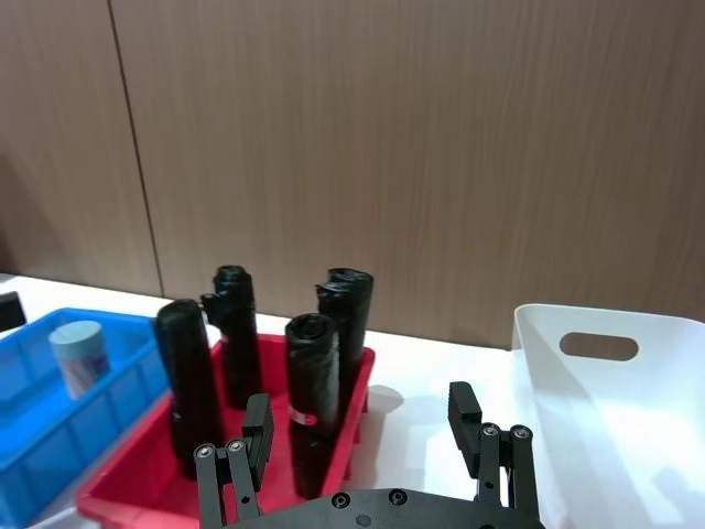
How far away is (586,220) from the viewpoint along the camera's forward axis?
0.512 meters

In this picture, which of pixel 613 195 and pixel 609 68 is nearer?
pixel 609 68

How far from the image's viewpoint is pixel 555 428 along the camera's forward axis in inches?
17.98

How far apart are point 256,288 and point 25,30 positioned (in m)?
0.513

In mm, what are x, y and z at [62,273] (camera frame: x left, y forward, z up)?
(542, 808, -17)

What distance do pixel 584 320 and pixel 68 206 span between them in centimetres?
80.4

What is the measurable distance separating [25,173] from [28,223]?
95 millimetres

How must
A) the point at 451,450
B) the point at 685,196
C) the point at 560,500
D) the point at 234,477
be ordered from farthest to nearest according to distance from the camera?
the point at 685,196, the point at 451,450, the point at 560,500, the point at 234,477

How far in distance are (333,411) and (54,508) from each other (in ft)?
0.843

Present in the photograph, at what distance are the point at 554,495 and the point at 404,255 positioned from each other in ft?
1.222

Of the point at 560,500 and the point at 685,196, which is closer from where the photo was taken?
the point at 560,500

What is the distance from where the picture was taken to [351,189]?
58.4 cm

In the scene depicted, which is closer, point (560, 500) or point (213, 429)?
point (560, 500)

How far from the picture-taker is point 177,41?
0.583m

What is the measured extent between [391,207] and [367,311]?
197 mm

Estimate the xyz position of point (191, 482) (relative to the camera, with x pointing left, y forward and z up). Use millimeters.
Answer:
(144, 389, -196)

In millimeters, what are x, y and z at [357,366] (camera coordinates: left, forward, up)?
(-7, 440, -103)

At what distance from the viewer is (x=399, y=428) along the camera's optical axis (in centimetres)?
46.4

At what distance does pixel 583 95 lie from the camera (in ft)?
1.535

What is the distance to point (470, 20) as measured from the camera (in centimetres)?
47.4

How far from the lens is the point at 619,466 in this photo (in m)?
0.411

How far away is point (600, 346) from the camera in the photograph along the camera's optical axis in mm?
560

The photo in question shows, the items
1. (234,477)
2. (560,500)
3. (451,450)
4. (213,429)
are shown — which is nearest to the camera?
(234,477)
